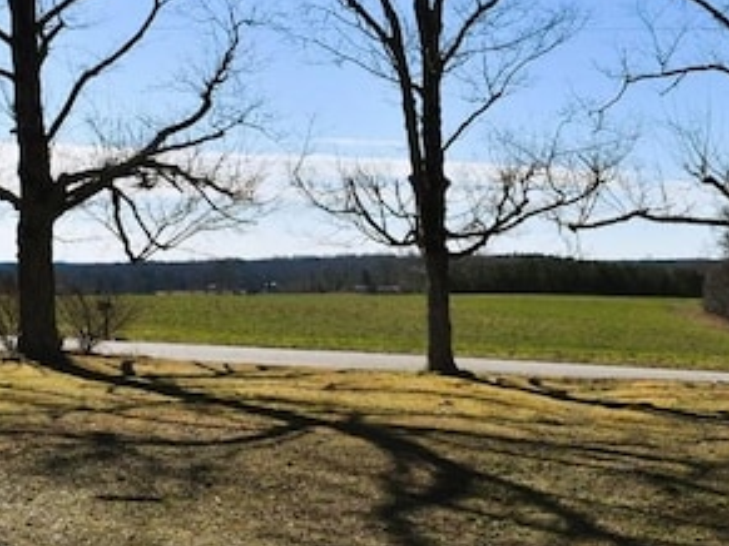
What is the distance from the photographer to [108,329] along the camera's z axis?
22.5 meters

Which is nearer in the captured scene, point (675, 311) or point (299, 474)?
point (299, 474)

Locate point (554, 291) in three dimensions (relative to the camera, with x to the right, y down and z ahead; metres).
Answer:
(10.47, 1.04, 66.25)

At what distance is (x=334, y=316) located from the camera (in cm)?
4322

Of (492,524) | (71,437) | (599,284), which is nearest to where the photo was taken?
(492,524)

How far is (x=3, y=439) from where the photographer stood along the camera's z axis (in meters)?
9.91

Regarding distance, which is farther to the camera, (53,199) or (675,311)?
(675,311)

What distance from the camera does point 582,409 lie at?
13.2 meters

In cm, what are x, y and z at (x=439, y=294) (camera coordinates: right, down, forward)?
(113, 32, 1806)

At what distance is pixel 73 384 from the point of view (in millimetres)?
14702

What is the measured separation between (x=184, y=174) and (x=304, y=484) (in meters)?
10.5

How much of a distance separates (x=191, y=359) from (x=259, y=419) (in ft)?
31.8

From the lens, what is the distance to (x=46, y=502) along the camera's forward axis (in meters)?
7.38

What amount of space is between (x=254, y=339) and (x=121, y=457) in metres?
20.6

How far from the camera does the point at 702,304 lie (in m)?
61.3

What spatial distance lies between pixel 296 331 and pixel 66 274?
521 inches

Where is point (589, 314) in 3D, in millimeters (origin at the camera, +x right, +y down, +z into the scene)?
(9394, 1727, 50226)

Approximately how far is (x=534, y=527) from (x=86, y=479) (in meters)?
3.20

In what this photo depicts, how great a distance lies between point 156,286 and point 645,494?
40887 mm

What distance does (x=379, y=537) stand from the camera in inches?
258

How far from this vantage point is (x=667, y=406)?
13.6 m

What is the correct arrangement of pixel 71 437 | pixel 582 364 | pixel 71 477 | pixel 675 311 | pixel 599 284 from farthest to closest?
pixel 599 284 → pixel 675 311 → pixel 582 364 → pixel 71 437 → pixel 71 477

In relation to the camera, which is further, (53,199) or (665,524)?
(53,199)
